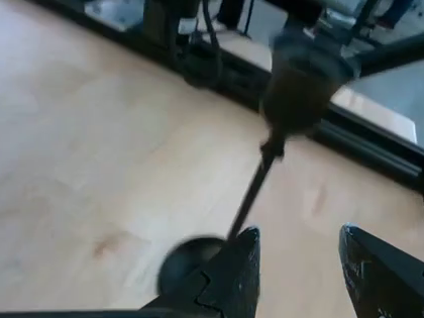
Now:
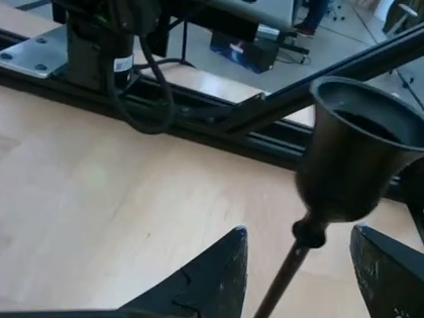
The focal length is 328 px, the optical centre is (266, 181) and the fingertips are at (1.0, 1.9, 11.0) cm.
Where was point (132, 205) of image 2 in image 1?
[170, 148]
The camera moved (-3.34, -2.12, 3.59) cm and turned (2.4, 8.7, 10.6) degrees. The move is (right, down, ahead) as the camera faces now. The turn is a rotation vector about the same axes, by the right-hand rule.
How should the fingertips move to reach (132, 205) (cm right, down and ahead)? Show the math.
In image 1: (170, 148)
Lens distortion: small
With the camera's turn undone = (170, 148) rotated by (-2.4, -8.7, -10.6) degrees = (110, 184)
Parallax in x = 110 - 132 = -22 px
Pixels from centre = 110 - 266 = -156 px
Depth = (focal length * move right - pixels from centre * move ahead) / parallax = (328 * (-3.34) - (-156) * 3.59) / (-22) = (-1095.52 - (-560.04)) / (-22) = -535.48 / (-22) = 24.3 cm
Right of the camera = (x - centre x) * depth / focal length = (132 - 266) * 24.3 / 328 = -9.9 cm
Down from the camera = (y - centre y) * depth / focal length = (205 - 181) * 24.3 / 328 = 1.8 cm
Offset = (right, down, depth) - fingertips = (-9.9, 1.8, 24.3) - (1.0, 1.9, 11.0) = (-10.9, -0.1, 13.3) cm
Would the fingertips close on that exact spot? no
